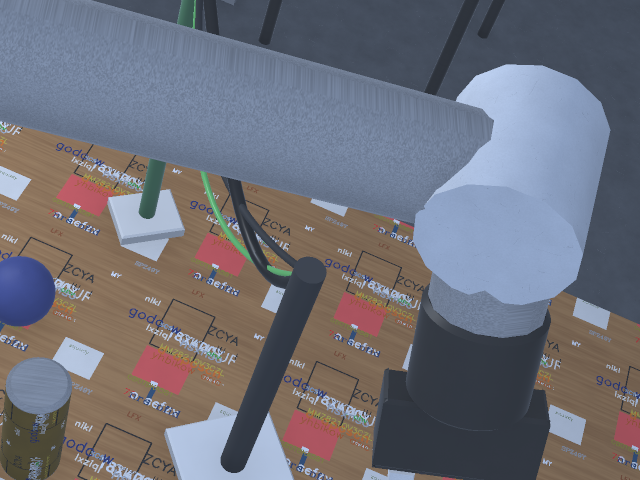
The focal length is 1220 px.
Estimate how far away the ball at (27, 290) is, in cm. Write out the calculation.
True span ≈ 6.4 cm
Opposite edges: (27, 325), (28, 257)
Apparent span = sqrt((28 - 27)^2 + (325 - 257)^2) = 68 px
Depth = focal length * true span / apparent span = 1220 * 6.4 / 68 = 114.8 cm
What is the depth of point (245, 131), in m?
0.53
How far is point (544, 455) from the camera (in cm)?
123.0
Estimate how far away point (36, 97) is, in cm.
51.3
